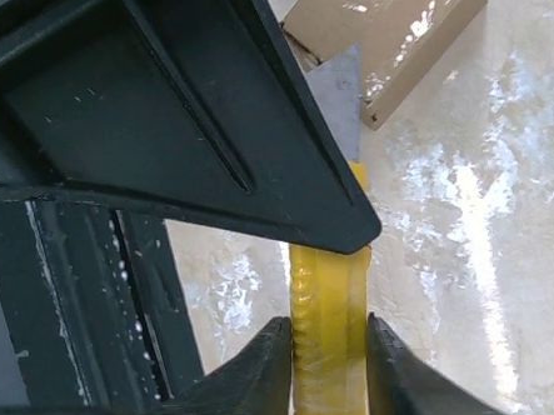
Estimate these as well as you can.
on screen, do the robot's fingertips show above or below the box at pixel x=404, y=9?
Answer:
The robot's fingertips appear below the box at pixel x=404, y=9 in the picture.
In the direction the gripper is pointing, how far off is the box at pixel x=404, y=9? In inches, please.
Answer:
Around 6.3 in forward.
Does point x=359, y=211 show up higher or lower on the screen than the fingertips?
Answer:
Point x=359, y=211 is higher in the photo.
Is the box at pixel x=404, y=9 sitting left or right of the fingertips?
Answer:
That's right.
